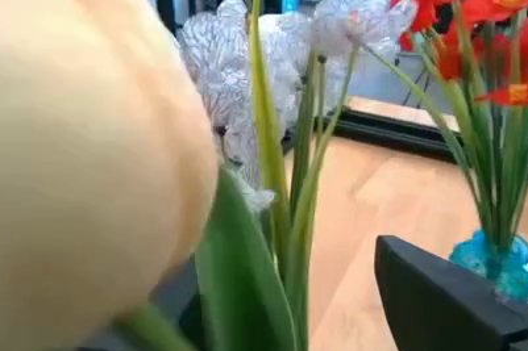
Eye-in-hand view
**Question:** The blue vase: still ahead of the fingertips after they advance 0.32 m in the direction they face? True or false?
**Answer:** False

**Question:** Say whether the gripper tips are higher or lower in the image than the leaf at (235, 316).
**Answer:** Higher

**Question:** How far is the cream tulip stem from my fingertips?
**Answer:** About 0.056 m

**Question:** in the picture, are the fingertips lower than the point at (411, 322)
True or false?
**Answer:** False

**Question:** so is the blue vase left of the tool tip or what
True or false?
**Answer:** False

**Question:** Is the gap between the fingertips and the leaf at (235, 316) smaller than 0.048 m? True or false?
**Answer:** True

